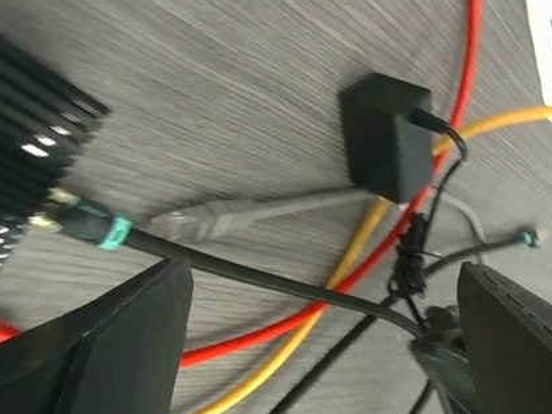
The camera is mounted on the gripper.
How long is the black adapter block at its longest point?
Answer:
57 millimetres
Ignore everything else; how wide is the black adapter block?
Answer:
39 millimetres
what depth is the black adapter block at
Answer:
246 millimetres
